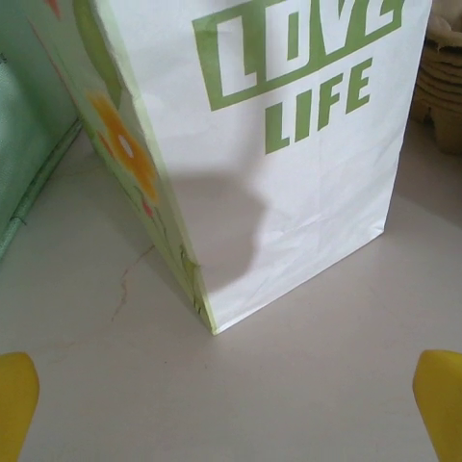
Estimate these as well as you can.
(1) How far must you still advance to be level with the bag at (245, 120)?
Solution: 45 millimetres
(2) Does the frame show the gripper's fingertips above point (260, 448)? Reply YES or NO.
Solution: YES
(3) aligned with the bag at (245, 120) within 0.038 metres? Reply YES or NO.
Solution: NO
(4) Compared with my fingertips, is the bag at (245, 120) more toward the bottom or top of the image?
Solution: top
